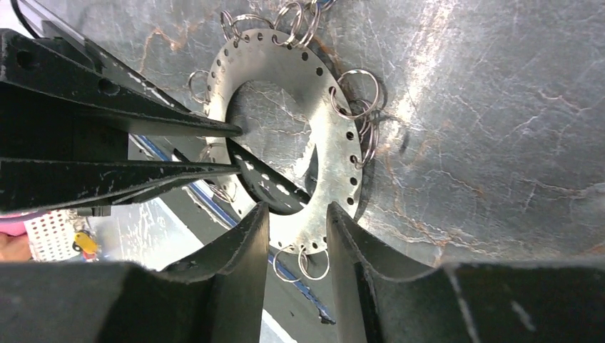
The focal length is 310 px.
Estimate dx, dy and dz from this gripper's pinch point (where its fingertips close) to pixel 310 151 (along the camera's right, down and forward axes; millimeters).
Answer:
(7, -28, 25)

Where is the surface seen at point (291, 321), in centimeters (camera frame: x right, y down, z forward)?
(-0.7, 11.0, 22.7)

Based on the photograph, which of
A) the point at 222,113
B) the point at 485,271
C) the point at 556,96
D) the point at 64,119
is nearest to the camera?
the point at 485,271

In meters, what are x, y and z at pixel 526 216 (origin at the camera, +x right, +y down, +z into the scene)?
(0.082, 0.016, 0.112)

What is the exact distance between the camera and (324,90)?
0.15m

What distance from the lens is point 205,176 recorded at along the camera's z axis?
0.19m

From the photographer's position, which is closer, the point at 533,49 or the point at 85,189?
the point at 533,49

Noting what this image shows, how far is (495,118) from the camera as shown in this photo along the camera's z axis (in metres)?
0.11

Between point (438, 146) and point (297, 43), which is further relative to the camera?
point (297, 43)

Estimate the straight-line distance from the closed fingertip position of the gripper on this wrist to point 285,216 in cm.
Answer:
4.9

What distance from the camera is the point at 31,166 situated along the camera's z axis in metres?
0.12

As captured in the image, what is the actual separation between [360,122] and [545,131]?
71mm

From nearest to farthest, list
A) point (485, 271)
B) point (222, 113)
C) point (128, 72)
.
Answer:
point (485, 271) < point (222, 113) < point (128, 72)

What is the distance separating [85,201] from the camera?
14.2 cm

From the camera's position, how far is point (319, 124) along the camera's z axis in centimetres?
16.5

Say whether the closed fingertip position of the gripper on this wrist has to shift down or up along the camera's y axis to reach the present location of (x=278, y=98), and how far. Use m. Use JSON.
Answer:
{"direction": "up", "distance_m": 0.060}

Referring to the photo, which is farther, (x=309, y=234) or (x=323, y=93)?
(x=309, y=234)

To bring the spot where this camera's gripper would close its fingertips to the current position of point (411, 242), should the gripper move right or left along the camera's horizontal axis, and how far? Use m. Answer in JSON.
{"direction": "right", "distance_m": 0.054}

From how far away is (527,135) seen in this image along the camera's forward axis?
105mm

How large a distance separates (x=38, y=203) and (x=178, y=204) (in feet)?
0.60

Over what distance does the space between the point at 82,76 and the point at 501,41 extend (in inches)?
6.81

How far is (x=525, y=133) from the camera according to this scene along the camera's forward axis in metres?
0.10

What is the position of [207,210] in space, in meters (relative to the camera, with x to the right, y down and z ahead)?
(-0.081, 0.033, 0.265)

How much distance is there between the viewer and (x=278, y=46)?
0.542ft

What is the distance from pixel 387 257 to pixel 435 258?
0.236 ft

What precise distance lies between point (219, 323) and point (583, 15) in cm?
12.6

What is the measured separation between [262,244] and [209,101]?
144mm
